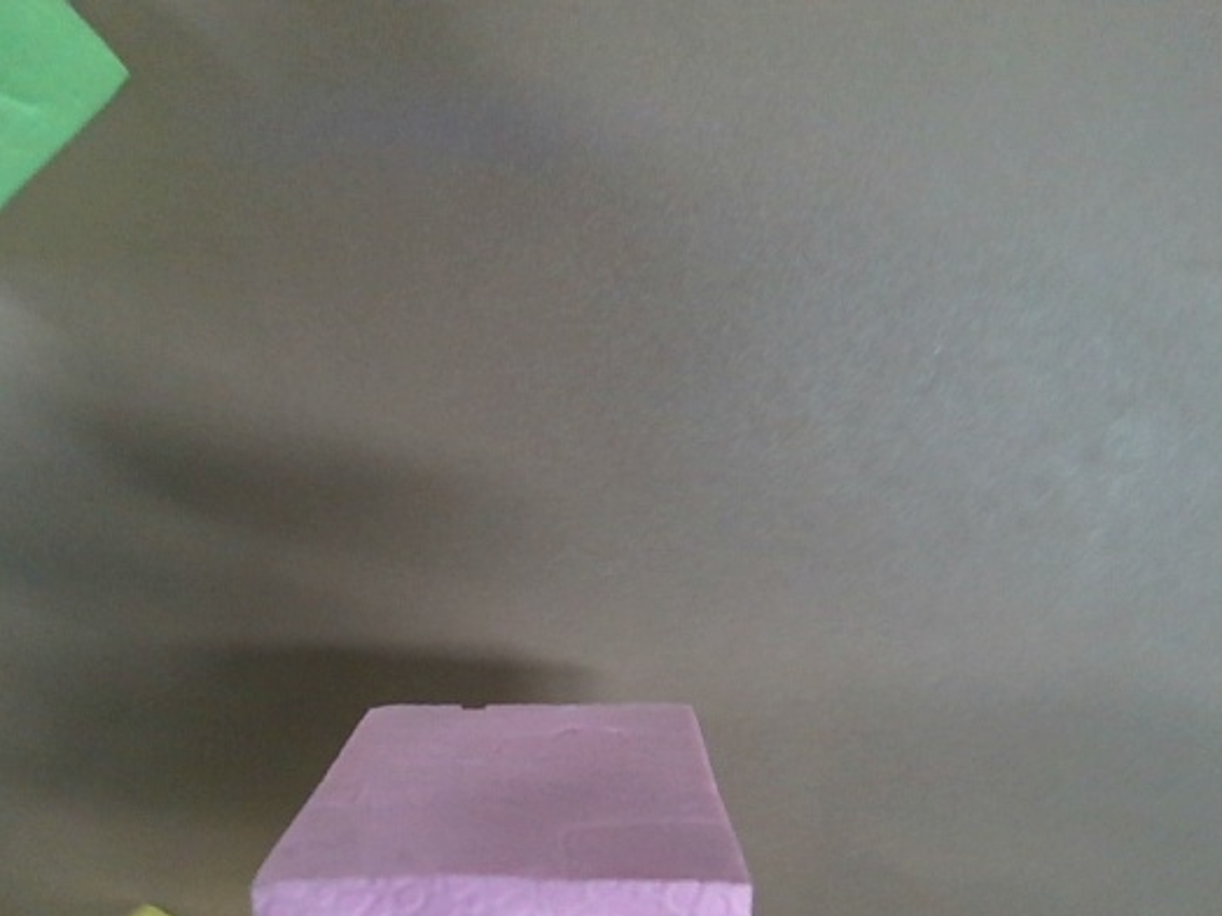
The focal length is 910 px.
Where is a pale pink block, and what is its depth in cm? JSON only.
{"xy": [515, 877], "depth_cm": 10.7}
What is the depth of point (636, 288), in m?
0.207
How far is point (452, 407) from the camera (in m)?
0.212
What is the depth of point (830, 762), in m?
0.220
